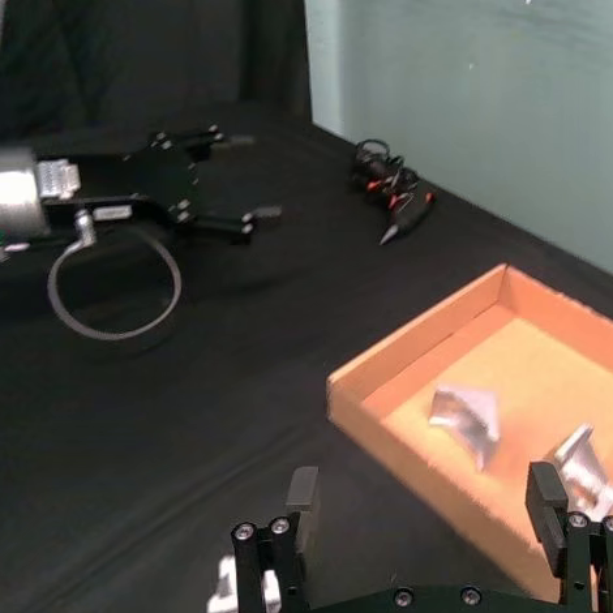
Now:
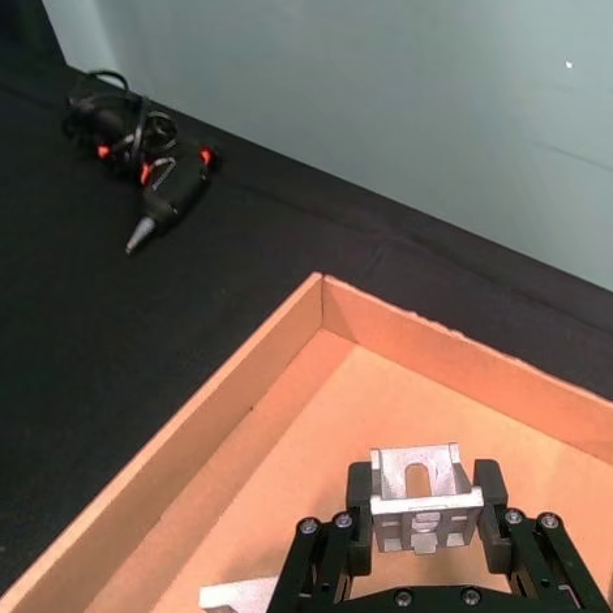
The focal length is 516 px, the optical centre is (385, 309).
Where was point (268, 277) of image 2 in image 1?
[463, 272]
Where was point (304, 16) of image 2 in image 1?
[494, 114]
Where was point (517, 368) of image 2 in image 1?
out of view
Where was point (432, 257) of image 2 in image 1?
[573, 279]
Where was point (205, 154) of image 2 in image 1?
[428, 195]
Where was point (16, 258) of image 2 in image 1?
[317, 238]
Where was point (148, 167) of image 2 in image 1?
[395, 198]
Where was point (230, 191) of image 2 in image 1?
[440, 220]
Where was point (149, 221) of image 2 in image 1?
[396, 227]
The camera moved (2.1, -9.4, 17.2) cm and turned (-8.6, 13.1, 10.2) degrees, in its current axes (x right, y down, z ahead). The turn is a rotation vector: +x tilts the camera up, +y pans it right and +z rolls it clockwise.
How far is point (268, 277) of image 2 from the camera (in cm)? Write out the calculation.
In image 1: (463, 272)
Lens distortion: small
Without the rotation = (463, 272) rotated by (8.6, -13.1, -10.2) degrees = (330, 190)
Shift in y = 190 − 277 = -87 px
Pixels from centre = 190 − 309 = -119 px
Depth = (focal length × move down − pixels from centre × move ahead) ÷ shift = (516 × (-9.4) − (-119) × 17.2) ÷ (-87) = (-4850.4 − (-2046.8)) ÷ (-87) = -2803.6 ÷ (-87) = 32.2 cm
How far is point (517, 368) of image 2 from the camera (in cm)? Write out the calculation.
In image 1: out of view, so can't triangulate
Estimated depth ≈ 24.8 cm
